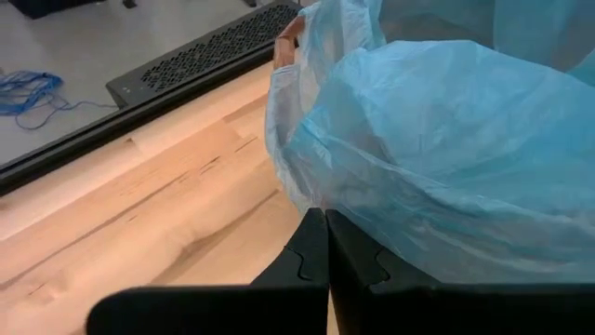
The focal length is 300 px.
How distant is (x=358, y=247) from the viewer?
73 millimetres

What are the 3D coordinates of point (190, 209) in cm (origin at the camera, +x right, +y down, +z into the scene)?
(-11.6, 4.1, 31.8)

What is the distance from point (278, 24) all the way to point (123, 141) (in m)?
0.659

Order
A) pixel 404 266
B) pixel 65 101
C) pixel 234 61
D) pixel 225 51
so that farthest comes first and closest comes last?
pixel 65 101
pixel 225 51
pixel 234 61
pixel 404 266

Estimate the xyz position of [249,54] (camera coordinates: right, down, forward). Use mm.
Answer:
(-74, -172, 444)

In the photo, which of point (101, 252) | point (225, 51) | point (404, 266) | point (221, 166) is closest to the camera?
point (404, 266)

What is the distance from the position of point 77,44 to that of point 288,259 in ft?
7.335

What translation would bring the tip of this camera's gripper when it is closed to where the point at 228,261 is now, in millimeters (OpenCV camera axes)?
(-79, 68, 179)

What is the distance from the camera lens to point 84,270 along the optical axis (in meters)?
0.279

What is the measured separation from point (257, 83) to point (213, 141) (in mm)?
119

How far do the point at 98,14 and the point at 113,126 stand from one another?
2.111 meters

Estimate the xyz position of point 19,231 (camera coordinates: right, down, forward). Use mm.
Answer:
(-281, 60, 298)

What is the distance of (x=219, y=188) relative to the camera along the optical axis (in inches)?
13.16

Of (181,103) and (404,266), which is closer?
(404,266)

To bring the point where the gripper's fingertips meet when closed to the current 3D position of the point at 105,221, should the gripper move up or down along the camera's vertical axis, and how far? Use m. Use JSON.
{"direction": "down", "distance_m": 0.033}

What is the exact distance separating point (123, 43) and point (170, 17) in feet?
1.196

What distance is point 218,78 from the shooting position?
0.421 metres

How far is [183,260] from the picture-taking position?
28.9 centimetres

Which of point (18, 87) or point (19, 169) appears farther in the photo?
point (18, 87)

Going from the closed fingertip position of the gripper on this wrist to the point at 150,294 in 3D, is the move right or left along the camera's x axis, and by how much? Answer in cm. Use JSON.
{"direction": "left", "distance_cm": 2.7}

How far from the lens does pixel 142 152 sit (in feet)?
1.173

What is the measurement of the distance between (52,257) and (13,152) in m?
1.425

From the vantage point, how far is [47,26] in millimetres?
1809

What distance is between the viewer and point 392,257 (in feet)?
0.223

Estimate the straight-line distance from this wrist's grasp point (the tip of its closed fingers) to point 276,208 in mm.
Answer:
218

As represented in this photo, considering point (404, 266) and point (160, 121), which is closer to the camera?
point (404, 266)

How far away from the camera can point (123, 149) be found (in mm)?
358
